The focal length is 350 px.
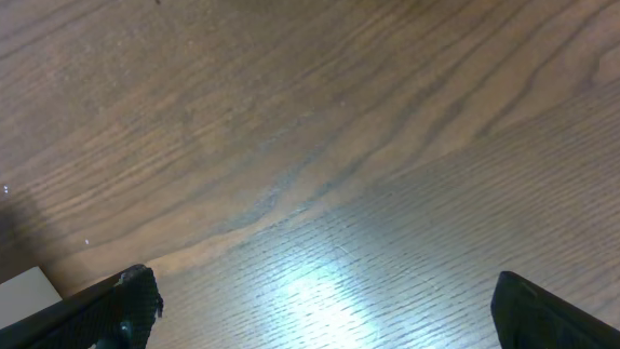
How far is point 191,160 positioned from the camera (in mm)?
251

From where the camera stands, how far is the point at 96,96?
0.818 feet

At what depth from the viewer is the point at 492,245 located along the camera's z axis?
9.48 inches

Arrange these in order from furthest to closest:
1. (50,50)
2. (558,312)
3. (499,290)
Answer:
1. (50,50)
2. (499,290)
3. (558,312)

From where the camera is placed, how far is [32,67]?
25.0 cm

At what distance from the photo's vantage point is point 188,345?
0.281 metres

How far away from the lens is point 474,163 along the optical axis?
0.232 metres

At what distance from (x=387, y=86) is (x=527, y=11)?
97mm

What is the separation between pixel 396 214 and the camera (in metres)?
0.244

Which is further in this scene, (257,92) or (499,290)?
(257,92)

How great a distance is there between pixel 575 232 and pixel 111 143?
331 millimetres

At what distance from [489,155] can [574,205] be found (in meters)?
0.068

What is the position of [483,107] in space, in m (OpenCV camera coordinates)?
(0.113, -0.044, 0.224)

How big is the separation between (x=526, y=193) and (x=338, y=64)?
6.05 inches

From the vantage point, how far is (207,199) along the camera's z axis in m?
0.256

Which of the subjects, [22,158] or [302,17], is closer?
[302,17]

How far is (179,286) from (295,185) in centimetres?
12.1

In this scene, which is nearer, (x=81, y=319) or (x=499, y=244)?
(x=81, y=319)

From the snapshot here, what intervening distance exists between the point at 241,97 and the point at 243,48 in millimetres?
33

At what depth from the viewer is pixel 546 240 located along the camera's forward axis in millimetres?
236

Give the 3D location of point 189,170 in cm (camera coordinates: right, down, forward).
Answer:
(-8.6, -0.3, 25.3)

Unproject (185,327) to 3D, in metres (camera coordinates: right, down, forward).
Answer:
(-0.098, 0.120, 0.278)

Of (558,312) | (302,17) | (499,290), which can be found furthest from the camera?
(302,17)
